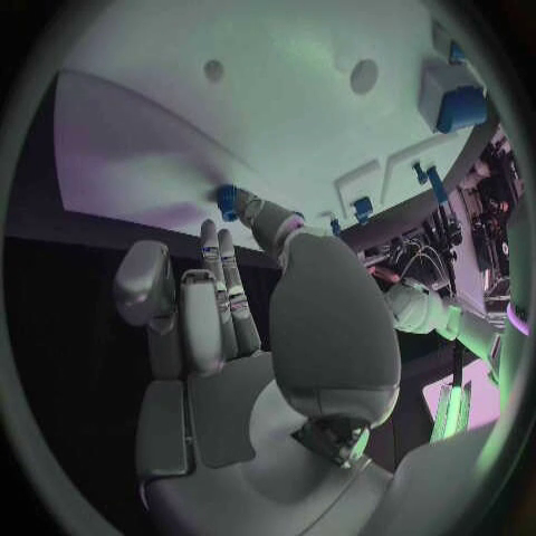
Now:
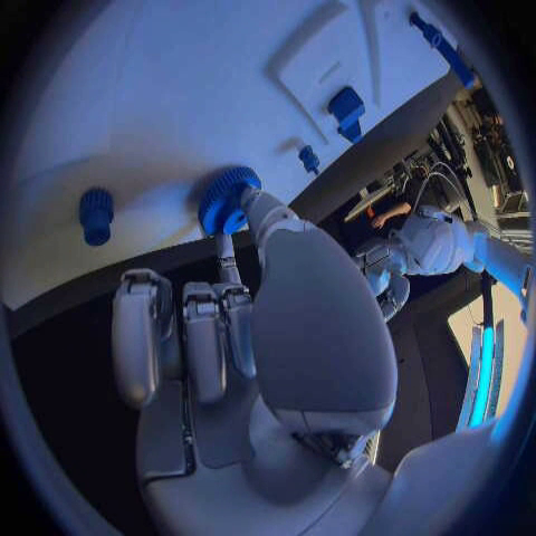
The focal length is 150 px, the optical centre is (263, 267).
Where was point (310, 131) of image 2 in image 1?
[340, 211]
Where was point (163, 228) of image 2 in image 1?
[239, 231]
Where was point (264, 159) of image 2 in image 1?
[311, 217]
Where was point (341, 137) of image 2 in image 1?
[354, 218]
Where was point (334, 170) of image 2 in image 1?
[344, 234]
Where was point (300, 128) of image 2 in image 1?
[336, 208]
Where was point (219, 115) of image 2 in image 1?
[308, 192]
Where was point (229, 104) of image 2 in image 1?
[314, 190]
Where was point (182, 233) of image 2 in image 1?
[243, 240]
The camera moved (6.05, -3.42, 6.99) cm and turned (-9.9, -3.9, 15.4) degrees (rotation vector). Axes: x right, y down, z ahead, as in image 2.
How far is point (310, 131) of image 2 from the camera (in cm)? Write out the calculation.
Match in image 1: (340, 211)
Lens distortion: too large to triangulate
Depth by eye ≈ 10.9 cm
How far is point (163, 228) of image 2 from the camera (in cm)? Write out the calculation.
Match in image 1: (239, 231)
Lens distortion: too large to triangulate
Depth by eye ≈ 11.9 cm
